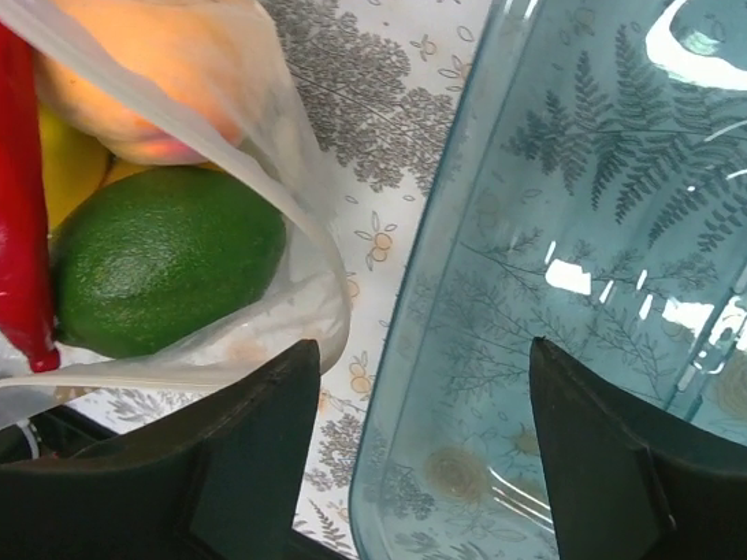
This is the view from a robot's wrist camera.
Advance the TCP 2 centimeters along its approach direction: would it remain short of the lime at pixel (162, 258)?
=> Yes.
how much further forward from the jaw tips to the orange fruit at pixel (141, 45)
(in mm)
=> 73 millimeters.
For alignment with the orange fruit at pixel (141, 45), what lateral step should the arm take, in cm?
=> Left 8.4 centimeters.
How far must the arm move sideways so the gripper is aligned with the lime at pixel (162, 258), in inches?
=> Left 3.5 inches.
